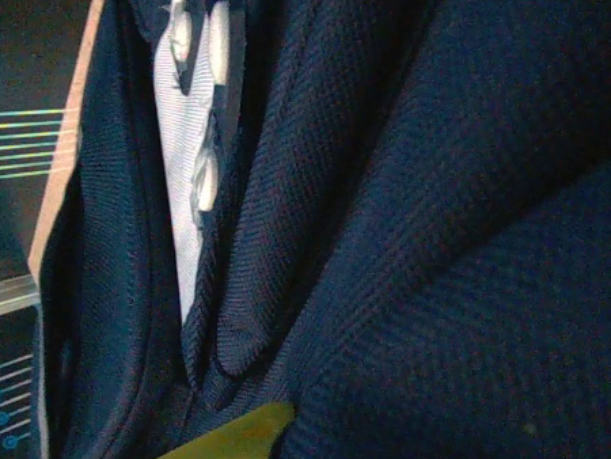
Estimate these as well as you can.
1. Pixel (7, 292) closer than pixel (50, 163)?
No
2. What's the distance to pixel (12, 436) from the camera position? (in centimeters)
Somewhere near 75 cm.
3. What distance is pixel (29, 291) from the camera at? (in centimeters)
The camera is 83 cm from pixel (29, 291).
4. Checking: how far is pixel (255, 418) from my camera right now? (in centimeters)
8 cm, roughly.
5. Guess how far pixel (83, 19) is from the lens. (in centimeters)
That's 45 cm.
6. Guess how far pixel (46, 101) is from the lens. (in centimeters)
Roughly 51 cm.
